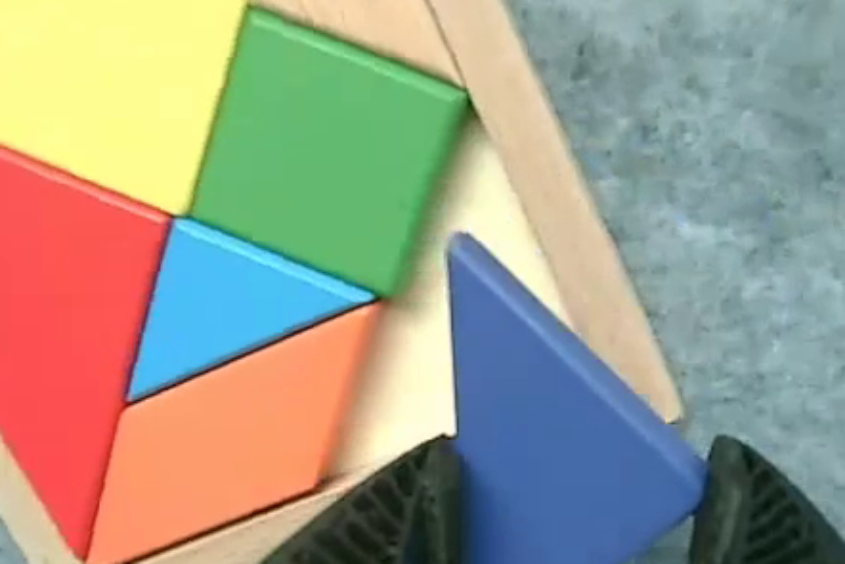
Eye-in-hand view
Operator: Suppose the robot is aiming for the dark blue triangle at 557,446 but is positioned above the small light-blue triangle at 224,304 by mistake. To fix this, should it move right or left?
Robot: right
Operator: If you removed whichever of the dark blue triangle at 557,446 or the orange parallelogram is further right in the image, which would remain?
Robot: the orange parallelogram
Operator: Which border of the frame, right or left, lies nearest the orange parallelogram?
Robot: left
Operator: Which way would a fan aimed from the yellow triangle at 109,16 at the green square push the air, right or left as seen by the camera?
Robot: right
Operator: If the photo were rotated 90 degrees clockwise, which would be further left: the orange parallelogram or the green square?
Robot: the orange parallelogram
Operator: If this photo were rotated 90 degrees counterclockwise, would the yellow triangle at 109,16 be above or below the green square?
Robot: below
